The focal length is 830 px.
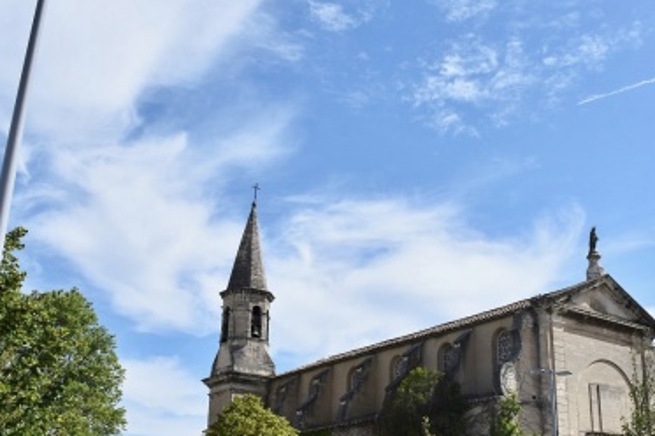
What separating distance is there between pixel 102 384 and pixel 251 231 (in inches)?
729

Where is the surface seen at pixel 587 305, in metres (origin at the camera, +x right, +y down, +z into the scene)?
(13.65, 4.58, 42.82)

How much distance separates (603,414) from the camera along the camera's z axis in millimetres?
40520

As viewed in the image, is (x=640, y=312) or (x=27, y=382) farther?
(x=640, y=312)

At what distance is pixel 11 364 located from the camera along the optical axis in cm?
1906

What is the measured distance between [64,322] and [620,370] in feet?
91.1

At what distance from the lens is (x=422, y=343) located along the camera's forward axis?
44830 mm

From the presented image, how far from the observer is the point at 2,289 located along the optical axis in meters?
18.7

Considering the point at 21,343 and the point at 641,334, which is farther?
the point at 641,334

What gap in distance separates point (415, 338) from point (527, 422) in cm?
949

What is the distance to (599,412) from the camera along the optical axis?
4047cm

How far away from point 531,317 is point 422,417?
7264 millimetres

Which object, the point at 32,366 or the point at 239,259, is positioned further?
the point at 239,259

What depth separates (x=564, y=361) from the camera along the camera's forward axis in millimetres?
40211

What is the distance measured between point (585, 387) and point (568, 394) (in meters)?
1.73

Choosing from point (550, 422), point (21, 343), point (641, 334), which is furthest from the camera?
point (641, 334)

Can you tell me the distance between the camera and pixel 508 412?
36.1 metres

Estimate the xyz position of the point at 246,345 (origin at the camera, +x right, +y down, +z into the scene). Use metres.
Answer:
(-5.03, 8.02, 52.64)

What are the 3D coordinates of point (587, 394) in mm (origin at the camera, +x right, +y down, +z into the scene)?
(12958, 8817, 40611)

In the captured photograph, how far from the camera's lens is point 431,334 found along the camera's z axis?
44.4m

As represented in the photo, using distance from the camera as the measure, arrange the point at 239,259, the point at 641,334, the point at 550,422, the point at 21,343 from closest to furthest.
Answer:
the point at 21,343 < the point at 550,422 < the point at 641,334 < the point at 239,259

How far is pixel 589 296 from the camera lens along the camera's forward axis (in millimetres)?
43119

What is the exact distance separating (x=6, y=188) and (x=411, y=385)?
3298cm
